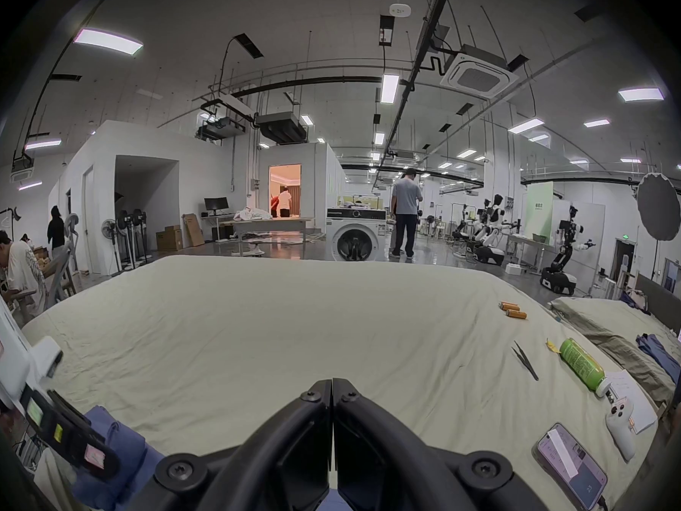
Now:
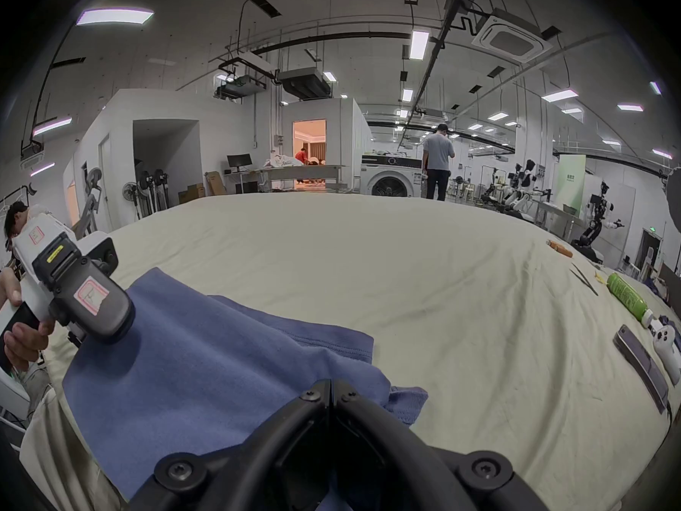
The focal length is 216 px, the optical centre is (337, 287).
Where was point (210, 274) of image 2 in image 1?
[157, 383]
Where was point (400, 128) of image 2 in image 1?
[374, 170]
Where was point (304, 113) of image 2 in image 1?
[280, 157]
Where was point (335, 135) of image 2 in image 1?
[309, 179]
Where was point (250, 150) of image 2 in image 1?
[227, 193]
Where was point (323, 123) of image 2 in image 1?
[298, 168]
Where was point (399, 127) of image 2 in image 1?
[372, 169]
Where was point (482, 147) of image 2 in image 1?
[453, 184]
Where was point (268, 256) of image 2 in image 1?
[201, 368]
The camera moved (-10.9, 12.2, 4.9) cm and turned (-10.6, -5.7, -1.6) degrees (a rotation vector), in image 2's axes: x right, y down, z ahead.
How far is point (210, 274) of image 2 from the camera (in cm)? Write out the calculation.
In image 1: (157, 383)
Lens distortion: too large to triangulate
Estimated depth ≈ 27.0 cm
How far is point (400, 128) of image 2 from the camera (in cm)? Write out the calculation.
In image 1: (374, 170)
Lens distortion: too large to triangulate
Estimated depth ≈ 634.6 cm
